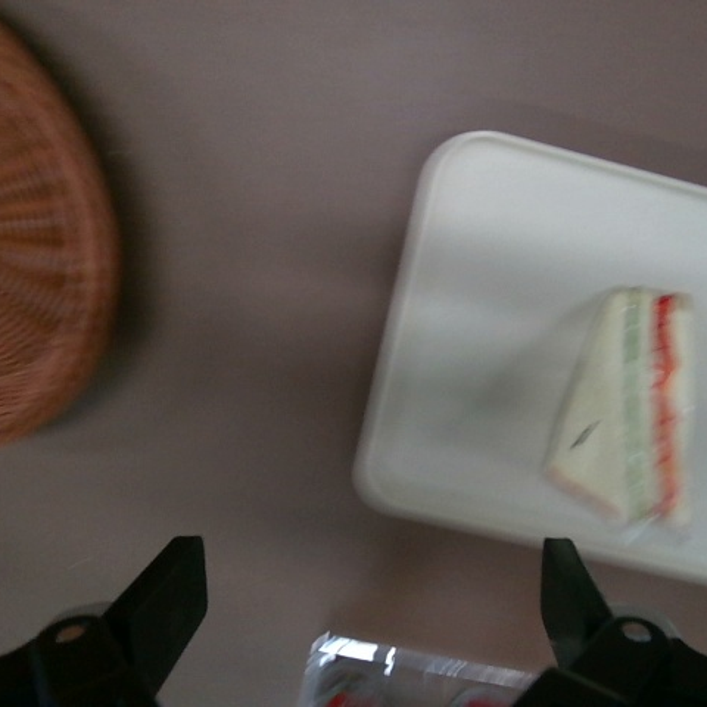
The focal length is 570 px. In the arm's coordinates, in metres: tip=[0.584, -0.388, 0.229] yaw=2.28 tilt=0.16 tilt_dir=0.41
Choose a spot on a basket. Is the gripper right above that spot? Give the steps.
Basket: at (5, 249)
Where the gripper would land: (416, 332)
Offset right in the picture ≈ -0.260 m
Offset up in the picture ≈ 0.057 m
Picture right, in the arm's axes = (cos(yaw), sin(yaw)) = (cos(2.28), sin(2.28)) = (-0.651, 0.759)
Picture up, in the arm's axes = (-sin(yaw), cos(yaw)) = (-0.759, -0.651)
Move = offset right × picture right + offset up × picture up = -0.260 × (-0.651, 0.759) + 0.057 × (-0.759, -0.651) = (0.126, -0.234) m
New position = tip + move = (0.584, -0.388) + (0.126, -0.234) = (0.710, -0.622) m
Length of the move = √(0.126² + (-0.234)²) = 0.266 m
Lined up (within 0.02 m)? 0.266 ≥ 0.02, so no
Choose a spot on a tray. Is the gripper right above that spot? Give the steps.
Tray: at (491, 295)
Where the gripper would land: (416, 332)
Offset right in the picture ≈ 0.049 m
Offset up in the picture ≈ 0.025 m
Picture right, in the arm's axes = (cos(yaw), sin(yaw)) = (cos(2.28), sin(2.28)) = (-0.651, 0.759)
Picture up, in the arm's axes = (-sin(yaw), cos(yaw)) = (-0.759, -0.651)
Move = offset right × picture right + offset up × picture up = 0.049 × (-0.651, 0.759) + 0.025 × (-0.759, -0.651) = (-0.051, 0.021) m
New position = tip + move = (0.584, -0.388) + (-0.051, 0.021) = (0.533, -0.367) m
Length of the move = √((-0.051)² + 0.021²) = 0.055 m
Lined up (within 0.02 m)? 0.055 ≥ 0.02, so no
